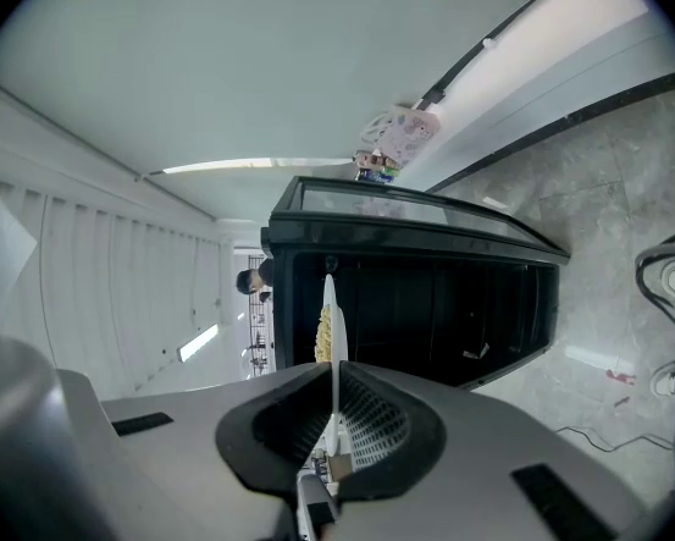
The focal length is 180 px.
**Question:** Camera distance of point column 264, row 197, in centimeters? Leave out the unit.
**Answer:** 236.8

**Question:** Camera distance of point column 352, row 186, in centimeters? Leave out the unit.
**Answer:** 57.5

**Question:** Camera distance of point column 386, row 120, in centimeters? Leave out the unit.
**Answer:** 82.2

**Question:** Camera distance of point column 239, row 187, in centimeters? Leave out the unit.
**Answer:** 201.2

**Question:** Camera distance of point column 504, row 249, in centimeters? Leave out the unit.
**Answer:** 36.1

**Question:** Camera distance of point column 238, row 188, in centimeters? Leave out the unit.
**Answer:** 204.6

